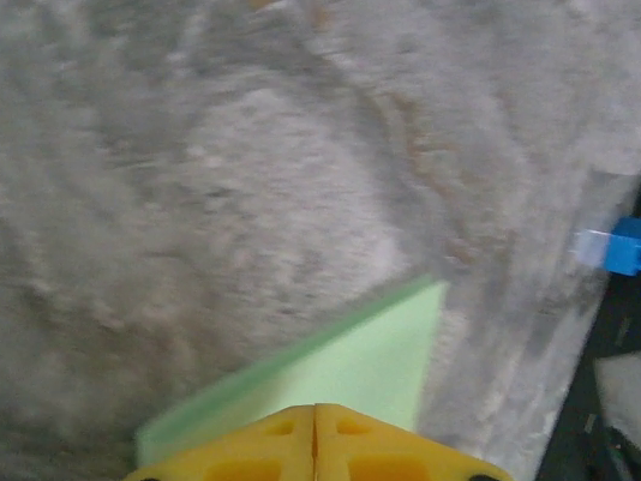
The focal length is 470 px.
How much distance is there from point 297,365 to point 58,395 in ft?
0.172

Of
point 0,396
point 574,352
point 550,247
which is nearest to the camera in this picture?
point 0,396

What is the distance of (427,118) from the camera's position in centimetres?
12.5

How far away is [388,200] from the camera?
12.0 cm

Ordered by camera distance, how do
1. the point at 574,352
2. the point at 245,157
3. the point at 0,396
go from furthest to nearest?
the point at 574,352 > the point at 245,157 > the point at 0,396

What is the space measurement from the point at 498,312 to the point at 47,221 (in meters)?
0.186

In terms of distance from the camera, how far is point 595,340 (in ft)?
1.237

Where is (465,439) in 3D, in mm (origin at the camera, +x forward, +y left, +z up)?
(213, -66, -91)

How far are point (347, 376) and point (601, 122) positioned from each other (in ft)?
0.719

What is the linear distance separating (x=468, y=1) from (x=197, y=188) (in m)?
0.095

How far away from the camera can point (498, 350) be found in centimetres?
21.8

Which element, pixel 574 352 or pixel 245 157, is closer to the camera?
pixel 245 157

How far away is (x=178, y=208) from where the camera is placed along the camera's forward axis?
75 millimetres

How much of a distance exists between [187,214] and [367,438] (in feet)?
0.152

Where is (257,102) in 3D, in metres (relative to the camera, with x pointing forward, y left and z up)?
(0.082, 0.011, 0.024)

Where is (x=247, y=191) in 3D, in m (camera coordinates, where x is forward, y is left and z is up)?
(0.085, 0.013, 0.009)

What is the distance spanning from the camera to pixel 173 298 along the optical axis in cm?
7.8

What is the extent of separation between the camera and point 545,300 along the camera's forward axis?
0.850 ft

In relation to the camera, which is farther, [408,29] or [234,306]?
[408,29]

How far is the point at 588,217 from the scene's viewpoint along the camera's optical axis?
0.286m

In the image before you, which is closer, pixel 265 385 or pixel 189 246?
pixel 189 246

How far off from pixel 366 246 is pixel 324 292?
0.017 m

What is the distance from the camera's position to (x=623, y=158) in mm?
319
